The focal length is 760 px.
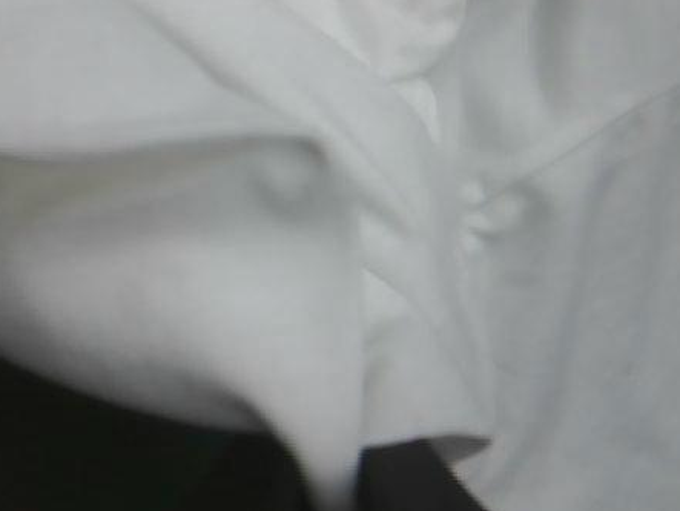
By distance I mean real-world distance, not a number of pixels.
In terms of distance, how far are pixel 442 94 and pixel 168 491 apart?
0.387ft

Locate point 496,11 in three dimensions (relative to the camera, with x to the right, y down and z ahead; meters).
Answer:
(0.040, -0.063, 0.195)

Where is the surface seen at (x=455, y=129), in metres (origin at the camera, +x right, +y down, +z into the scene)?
(0.029, -0.032, 0.194)

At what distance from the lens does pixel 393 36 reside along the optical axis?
0.175 meters

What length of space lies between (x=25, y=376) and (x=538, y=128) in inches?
5.40

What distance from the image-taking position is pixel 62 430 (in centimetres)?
16.9

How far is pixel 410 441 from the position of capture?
95mm

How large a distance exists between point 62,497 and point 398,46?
12.8cm

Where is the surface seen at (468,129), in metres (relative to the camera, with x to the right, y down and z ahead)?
(0.033, -0.033, 0.195)

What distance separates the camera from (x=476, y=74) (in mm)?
195

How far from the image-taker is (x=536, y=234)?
203 mm

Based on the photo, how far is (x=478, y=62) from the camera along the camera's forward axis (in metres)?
0.195

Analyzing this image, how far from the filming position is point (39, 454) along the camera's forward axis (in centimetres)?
16.9

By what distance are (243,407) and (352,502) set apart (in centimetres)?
2.0

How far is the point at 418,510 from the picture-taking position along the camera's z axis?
79mm

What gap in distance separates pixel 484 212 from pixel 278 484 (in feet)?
0.417

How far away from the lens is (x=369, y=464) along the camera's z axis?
0.293 feet

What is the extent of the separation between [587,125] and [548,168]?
0.64 inches
